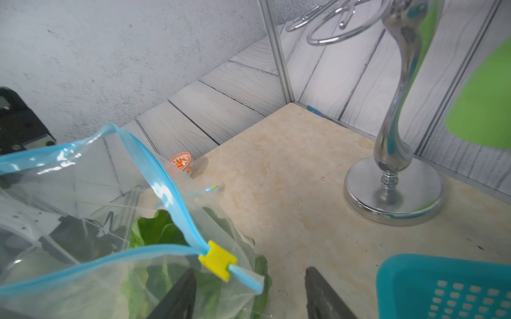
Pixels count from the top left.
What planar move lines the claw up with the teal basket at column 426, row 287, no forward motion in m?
right 0.154 meters and down 0.069 meters
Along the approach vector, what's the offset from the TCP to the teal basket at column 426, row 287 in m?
0.036 meters
